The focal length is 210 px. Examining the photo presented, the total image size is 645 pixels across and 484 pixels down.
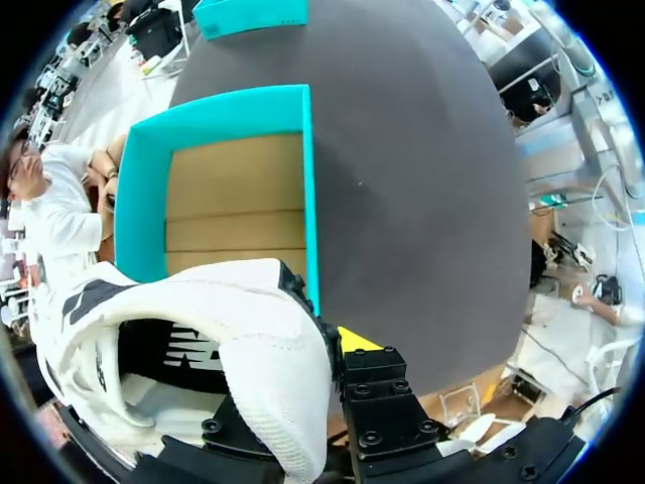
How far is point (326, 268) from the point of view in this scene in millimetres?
365

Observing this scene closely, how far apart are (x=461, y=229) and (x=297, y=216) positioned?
13.24 inches

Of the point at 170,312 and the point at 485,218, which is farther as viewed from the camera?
the point at 485,218

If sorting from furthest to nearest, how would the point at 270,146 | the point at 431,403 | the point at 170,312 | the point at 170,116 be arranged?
the point at 431,403 > the point at 270,146 > the point at 170,116 > the point at 170,312

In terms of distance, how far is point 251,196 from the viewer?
34.7 centimetres

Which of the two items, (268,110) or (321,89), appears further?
(321,89)

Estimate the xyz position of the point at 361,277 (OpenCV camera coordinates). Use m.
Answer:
(0.071, 0.054, 0.370)

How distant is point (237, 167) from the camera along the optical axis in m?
0.343

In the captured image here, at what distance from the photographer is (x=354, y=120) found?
14.16 inches

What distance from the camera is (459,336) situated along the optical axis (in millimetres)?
390

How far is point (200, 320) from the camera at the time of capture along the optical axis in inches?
2.67

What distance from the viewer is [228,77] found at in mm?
338

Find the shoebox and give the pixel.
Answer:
(135, 201)

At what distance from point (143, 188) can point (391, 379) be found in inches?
16.24

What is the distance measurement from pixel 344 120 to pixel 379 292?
334 mm

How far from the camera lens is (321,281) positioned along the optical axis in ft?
1.198

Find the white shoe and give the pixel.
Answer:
(242, 333)

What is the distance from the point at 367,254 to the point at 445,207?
198 mm

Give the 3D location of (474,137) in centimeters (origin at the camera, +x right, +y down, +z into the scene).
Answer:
(38.4, -27.4, 37.9)
